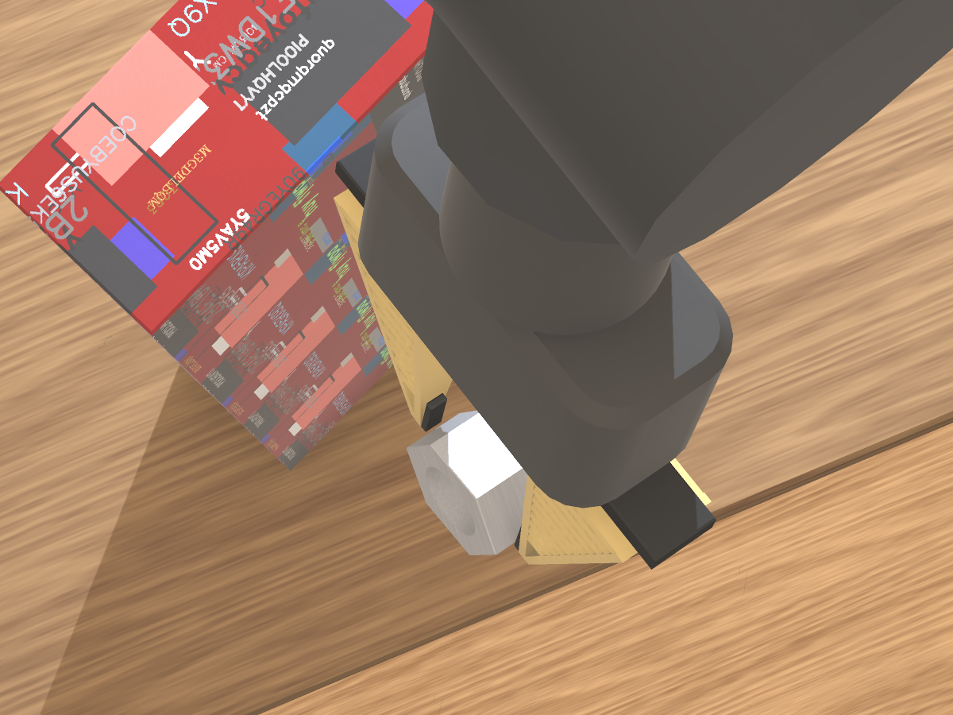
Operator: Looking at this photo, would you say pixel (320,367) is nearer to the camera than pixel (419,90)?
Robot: No.
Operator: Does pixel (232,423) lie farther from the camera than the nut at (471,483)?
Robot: Yes.
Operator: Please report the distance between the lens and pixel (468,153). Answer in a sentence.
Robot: The distance from the camera to pixel (468,153) is 52.2cm.
